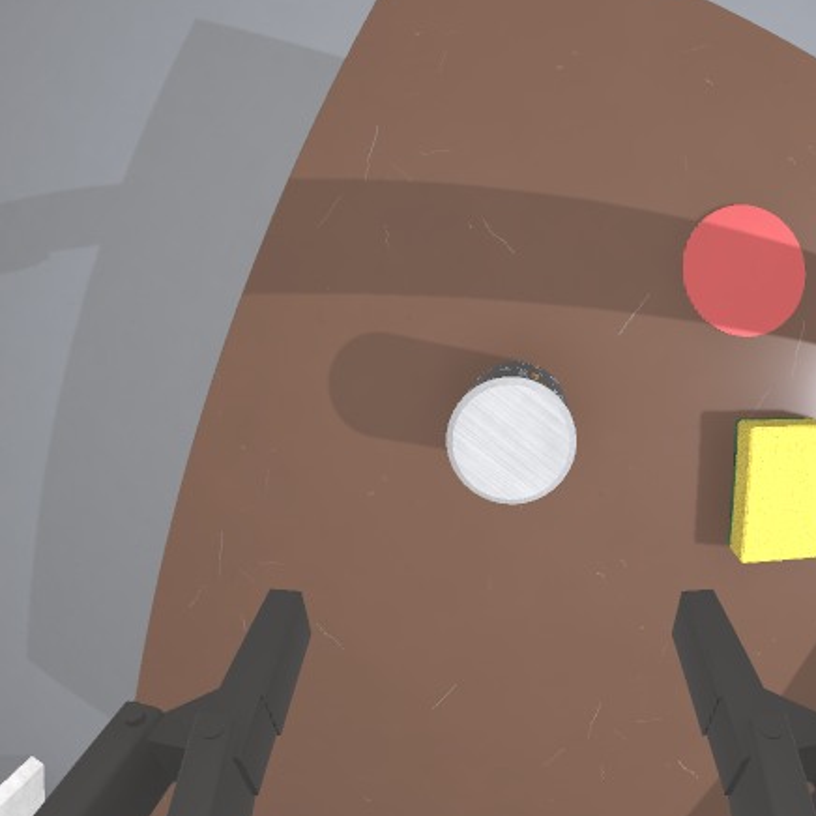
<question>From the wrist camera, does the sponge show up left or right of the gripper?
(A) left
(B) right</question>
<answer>(B)</answer>
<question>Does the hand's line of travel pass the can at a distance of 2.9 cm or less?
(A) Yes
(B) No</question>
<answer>(B)</answer>
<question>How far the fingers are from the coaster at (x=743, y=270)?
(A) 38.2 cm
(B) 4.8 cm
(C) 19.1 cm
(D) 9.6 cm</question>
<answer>(A)</answer>
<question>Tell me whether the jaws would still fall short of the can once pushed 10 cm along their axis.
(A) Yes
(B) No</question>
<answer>(A)</answer>
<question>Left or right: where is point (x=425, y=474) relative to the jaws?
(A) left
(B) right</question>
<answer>(A)</answer>
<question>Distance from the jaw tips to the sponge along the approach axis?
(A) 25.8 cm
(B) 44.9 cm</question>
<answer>(A)</answer>
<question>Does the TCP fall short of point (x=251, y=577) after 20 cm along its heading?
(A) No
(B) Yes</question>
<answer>(B)</answer>
